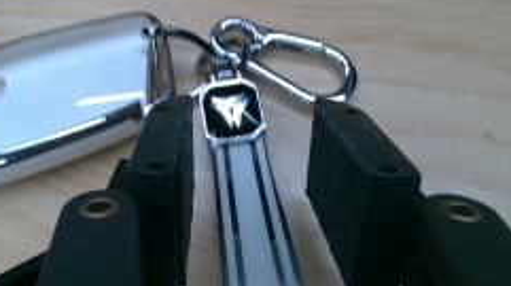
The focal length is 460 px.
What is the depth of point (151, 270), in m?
0.078
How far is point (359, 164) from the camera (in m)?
0.076
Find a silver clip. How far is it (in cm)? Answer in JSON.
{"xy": [242, 39], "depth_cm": 14.6}
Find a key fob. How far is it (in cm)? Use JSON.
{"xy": [43, 98], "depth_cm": 12.9}
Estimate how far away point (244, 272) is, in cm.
8.1
